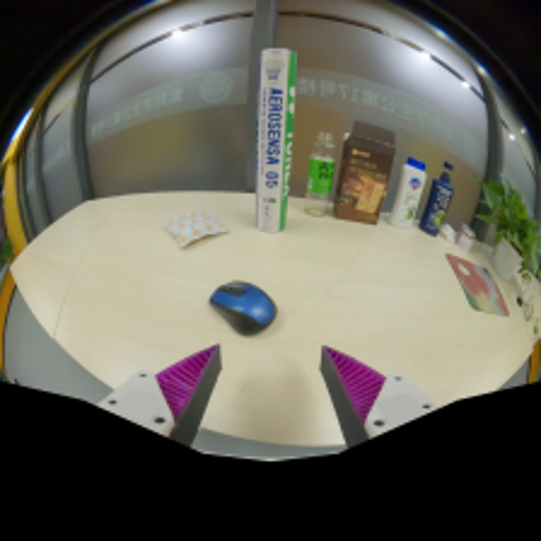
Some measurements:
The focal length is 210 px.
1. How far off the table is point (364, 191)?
Point (364, 191) is 0.087 metres above the table.
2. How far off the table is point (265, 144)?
Measured up from the table, point (265, 144) is at 0.180 metres.
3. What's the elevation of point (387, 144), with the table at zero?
Measured up from the table, point (387, 144) is at 0.217 metres.
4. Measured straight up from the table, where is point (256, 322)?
Relative to the table, the height of point (256, 322) is 0.025 metres.
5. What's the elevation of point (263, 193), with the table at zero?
Measured up from the table, point (263, 193) is at 0.085 metres.
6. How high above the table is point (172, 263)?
Relative to the table, the height of point (172, 263) is 0.000 metres.
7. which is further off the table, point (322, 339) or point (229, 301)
Of point (322, 339) and point (229, 301), point (229, 301) is higher.
